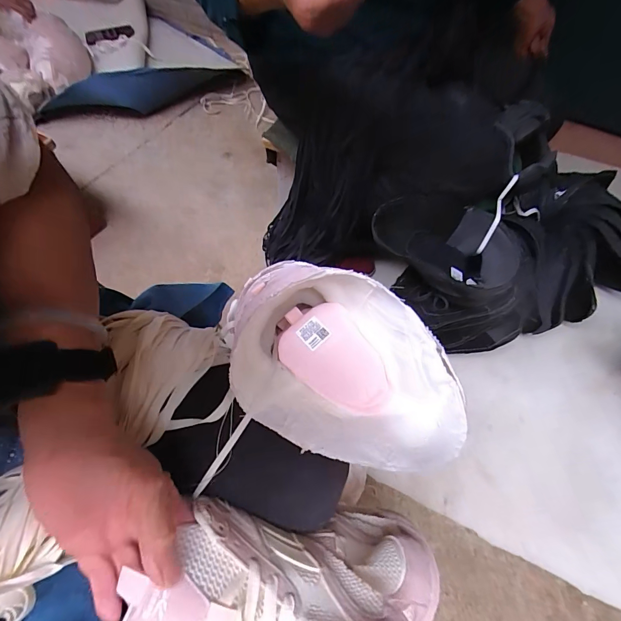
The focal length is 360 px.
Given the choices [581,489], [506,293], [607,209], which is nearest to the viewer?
[506,293]

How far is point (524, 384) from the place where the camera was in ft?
2.384

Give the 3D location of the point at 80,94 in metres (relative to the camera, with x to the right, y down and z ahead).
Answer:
(-0.762, -0.717, 1.197)

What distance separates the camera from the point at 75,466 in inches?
8.70

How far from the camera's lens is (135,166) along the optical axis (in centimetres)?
100.3

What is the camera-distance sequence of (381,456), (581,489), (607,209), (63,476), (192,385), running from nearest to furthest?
(63,476)
(381,456)
(192,385)
(581,489)
(607,209)

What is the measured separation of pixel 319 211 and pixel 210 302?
1.037 ft

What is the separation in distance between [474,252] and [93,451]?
23.01 inches

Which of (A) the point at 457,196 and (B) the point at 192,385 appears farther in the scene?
(A) the point at 457,196

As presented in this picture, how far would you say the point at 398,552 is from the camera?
1.002 ft

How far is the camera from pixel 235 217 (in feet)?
3.038

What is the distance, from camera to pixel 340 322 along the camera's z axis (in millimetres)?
352

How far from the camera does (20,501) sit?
251mm

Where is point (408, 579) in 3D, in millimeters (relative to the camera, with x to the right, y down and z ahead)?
(77, 213, 286)

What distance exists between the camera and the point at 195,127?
3.703 ft

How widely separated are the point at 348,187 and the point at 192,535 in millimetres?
546

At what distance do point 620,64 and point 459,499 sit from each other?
1400mm

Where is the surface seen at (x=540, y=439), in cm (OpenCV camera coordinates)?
(43.4, 24.3, 68.1)

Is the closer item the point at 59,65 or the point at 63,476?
the point at 63,476

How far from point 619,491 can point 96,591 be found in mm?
800

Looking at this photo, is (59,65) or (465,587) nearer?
(465,587)

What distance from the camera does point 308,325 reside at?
0.351 meters

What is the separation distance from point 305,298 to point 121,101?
1.198 meters
